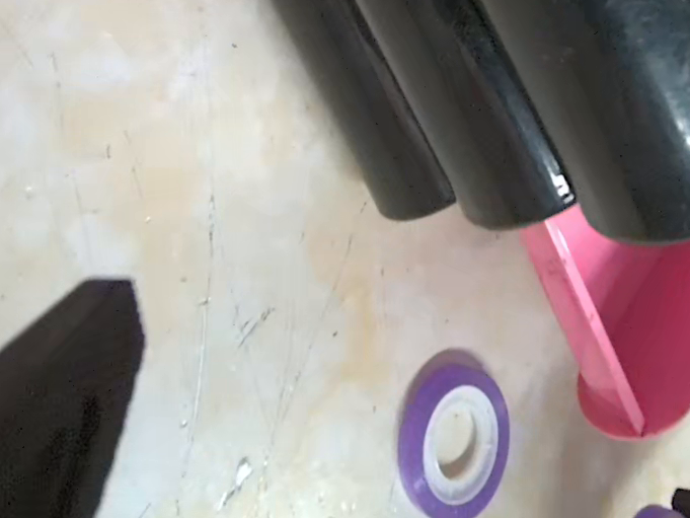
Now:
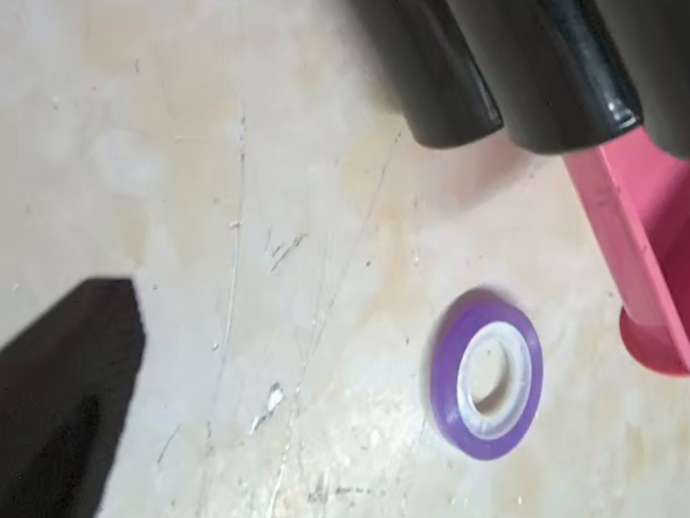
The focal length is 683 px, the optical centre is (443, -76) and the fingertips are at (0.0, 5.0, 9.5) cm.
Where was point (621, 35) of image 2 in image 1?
[552, 126]
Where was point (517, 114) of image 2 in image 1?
[468, 190]
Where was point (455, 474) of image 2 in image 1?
out of view
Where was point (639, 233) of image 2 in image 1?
[587, 302]
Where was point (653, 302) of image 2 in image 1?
[603, 368]
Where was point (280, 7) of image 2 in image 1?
[247, 86]
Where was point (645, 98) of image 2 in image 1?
[578, 183]
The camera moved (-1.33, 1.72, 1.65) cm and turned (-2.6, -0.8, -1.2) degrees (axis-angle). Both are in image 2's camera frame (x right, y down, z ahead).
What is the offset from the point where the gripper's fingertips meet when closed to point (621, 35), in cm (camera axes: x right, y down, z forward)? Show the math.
In image 1: (552, 126)
Lens distortion: small
Corrected for the turn = (552, 126) rotated by (2.6, 0.8, 1.2) degrees = (557, 95)
Shift in x = 557 - 621 = -64 px
Pixels from centre = 557 - 443 = 114 px
Depth = (focal length * move right - pixels from centre * move ahead) / shift = (683 * (-1.33) - 114 * 1.65) / (-64) = (-908.39 - 188.1) / (-64) = -1096.49 / (-64) = 17.1 cm
Right of the camera ≈ 4.5 cm
Down from the camera ≈ 2.6 cm
From the fingertips = (right, down, depth) - fingertips = (4.5, 2.6, 17.1) - (0.0, 5.0, 9.5) = (4.5, -2.4, 7.6) cm
Is that point where the fingertips would close? no
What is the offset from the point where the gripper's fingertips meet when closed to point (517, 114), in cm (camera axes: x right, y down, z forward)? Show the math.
In image 1: (468, 190)
Lens distortion: small
Corrected for the turn = (468, 190) rotated by (2.6, 0.8, 1.2) degrees = (472, 156)
Shift in x = 472 - 517 = -45 px
Pixels from centre = 472 - 443 = 29 px
Depth = (focal length * move right - pixels from centre * move ahead) / shift = (683 * (-1.33) - 29 * 1.65) / (-45) = (-908.39 - 47.85) / (-45) = -956.24 / (-45) = 21.2 cm
Right of the camera ≈ 2.3 cm
Down from the camera ≈ 5.5 cm
From the fingertips = (right, down, depth) - fingertips = (2.3, 5.5, 21.2) - (0.0, 5.0, 9.5) = (2.3, 0.5, 11.7) cm
Is that point where the fingertips would close? no
